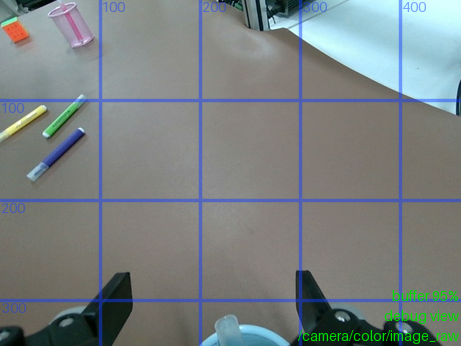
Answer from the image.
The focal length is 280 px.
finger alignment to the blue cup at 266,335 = 34 mm right, 50 mm down.
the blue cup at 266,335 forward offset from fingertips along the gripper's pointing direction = 15 mm.
